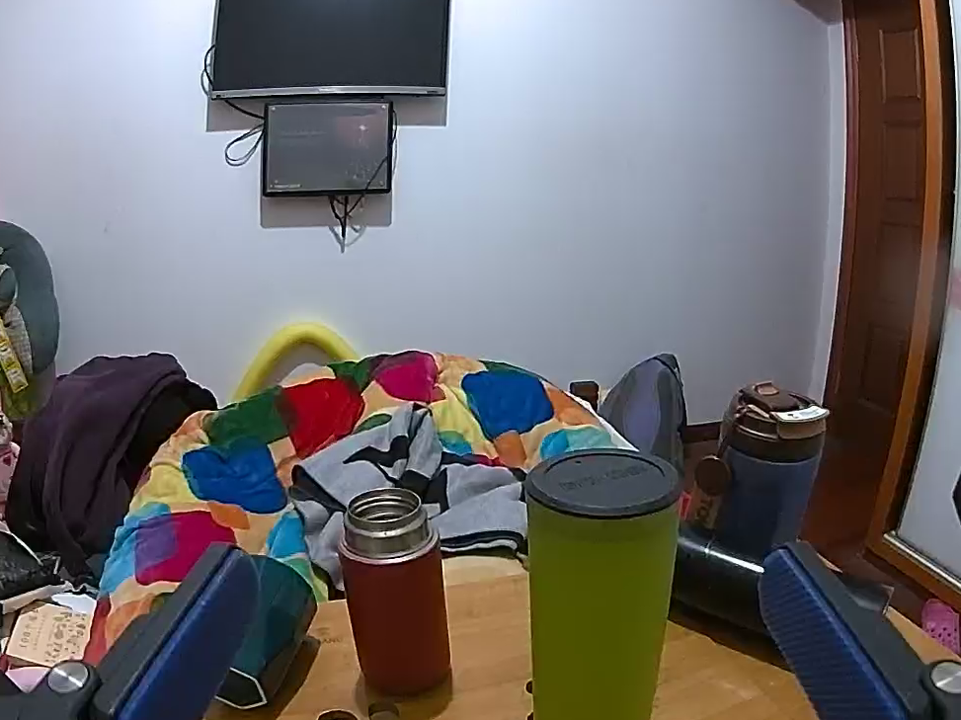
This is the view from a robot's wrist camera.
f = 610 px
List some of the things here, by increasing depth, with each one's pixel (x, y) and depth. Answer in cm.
red thermos bottle: [390, 556], 31.9 cm
black cylindrical object: [711, 580], 39.5 cm
purple jacket: [85, 452], 75.7 cm
colorful patchwork blanket: [224, 475], 83.5 cm
small black monitor: [310, 147], 167.7 cm

